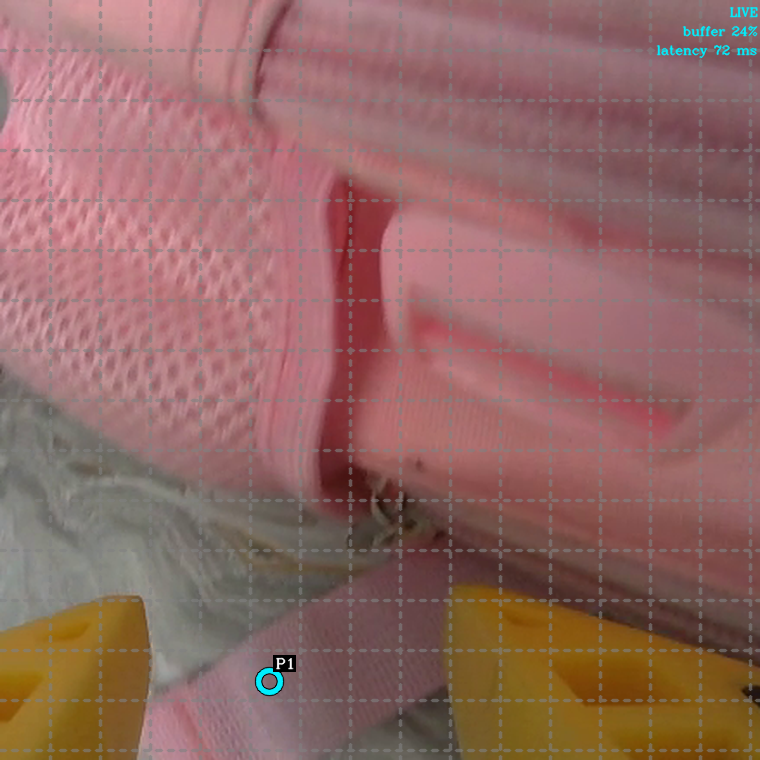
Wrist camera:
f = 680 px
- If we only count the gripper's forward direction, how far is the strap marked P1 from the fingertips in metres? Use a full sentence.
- Along the tool axis, the strap marked P1 sits beyond the tool tip by 0.030 m.
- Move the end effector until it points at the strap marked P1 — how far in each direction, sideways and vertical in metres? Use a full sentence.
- To face the strap marked P1 head-on, the hand should translate 0.005 m left and 0.047 m down.
